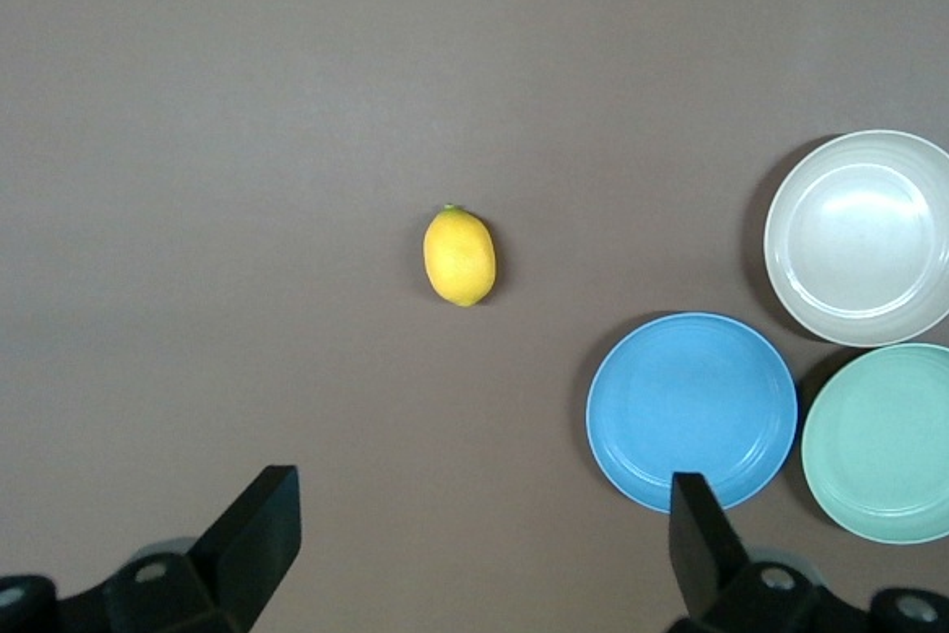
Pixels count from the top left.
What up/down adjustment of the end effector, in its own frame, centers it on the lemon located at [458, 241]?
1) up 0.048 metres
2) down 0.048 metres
1
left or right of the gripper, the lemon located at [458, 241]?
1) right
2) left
2
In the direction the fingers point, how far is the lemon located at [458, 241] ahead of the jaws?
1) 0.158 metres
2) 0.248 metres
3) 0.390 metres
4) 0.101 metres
3
